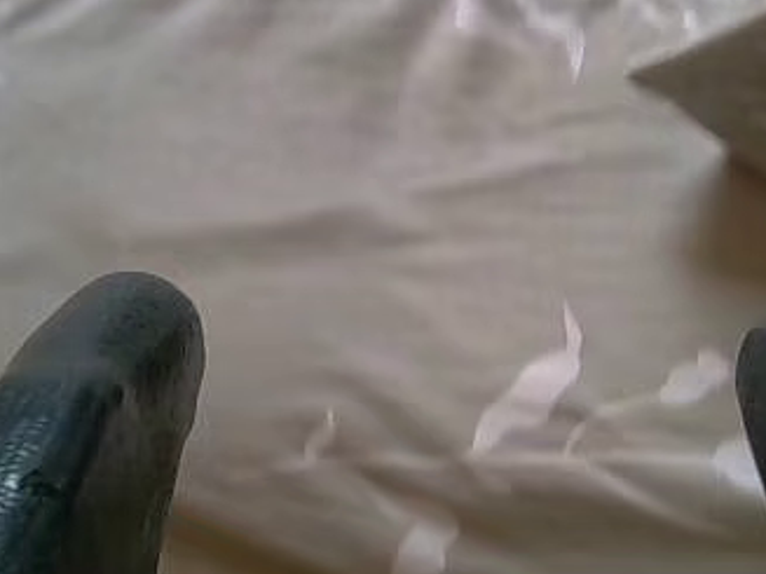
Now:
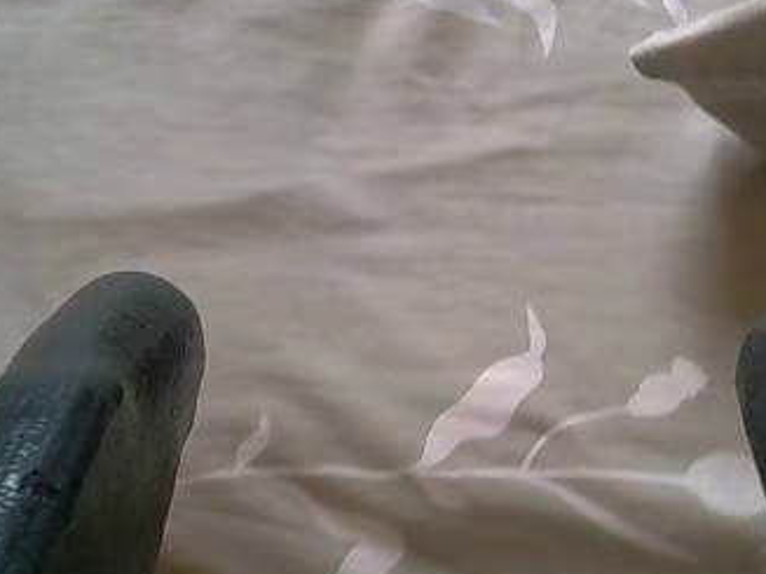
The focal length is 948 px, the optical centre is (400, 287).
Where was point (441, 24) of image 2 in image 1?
[478, 52]
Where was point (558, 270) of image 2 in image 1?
[591, 274]
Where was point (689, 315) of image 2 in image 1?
[713, 311]
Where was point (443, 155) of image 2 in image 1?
[484, 172]
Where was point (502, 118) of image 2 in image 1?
[536, 136]
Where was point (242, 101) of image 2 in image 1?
[300, 129]
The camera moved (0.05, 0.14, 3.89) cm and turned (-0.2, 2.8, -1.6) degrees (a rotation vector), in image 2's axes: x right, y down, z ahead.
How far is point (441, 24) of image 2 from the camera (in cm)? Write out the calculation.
Same point in image 1: (478, 52)
Lens distortion: small
Corrected for the turn = (478, 52) rotated by (0.2, -2.8, 1.6) degrees = (438, 51)
Shift in y = 51 − 24 = 27 px
Pixels from centre = 51 − 287 = -236 px
Depth = (focal length × move down − pixels from centre × move ahead) ÷ shift = (948 × 0.14 − (-236) × 3.89) ÷ 27 = (132.72 − (-918.04)) ÷ 27 = 1050.76 ÷ 27 = 38.9 cm
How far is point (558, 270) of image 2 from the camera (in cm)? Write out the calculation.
Same point in image 1: (591, 274)
Lens distortion: small
Corrected for the turn = (591, 274) rotated by (0.2, -2.8, 1.6) degrees = (544, 275)
Shift in x = 544 − 558 = -14 px
Pixels from centre = 544 − 400 = 144 px
Depth = (focal length × move right − pixels from centre × move ahead) ÷ shift = (948 × 0.05 − 144 × 3.89) ÷ (-14) = (47.4 − 560.16) ÷ (-14) = -512.76 ÷ (-14) = 36.6 cm
